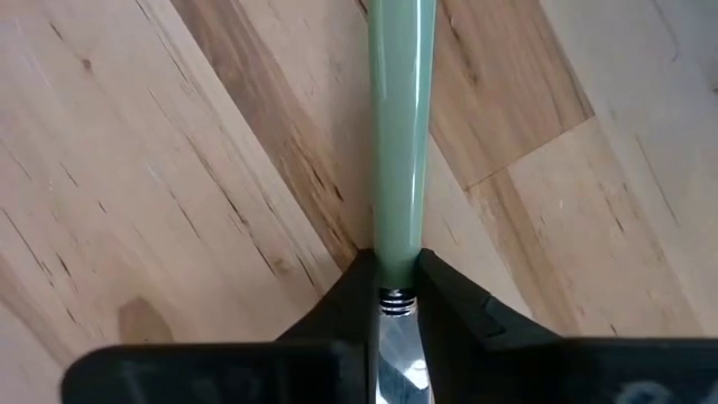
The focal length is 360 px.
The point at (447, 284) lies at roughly 8 centimeters from the camera.
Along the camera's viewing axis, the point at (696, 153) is 10 centimeters out.
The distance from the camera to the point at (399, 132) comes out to 9 centimeters.
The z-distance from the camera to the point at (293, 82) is 9 centimeters.
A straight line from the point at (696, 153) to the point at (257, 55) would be 12 centimeters long.
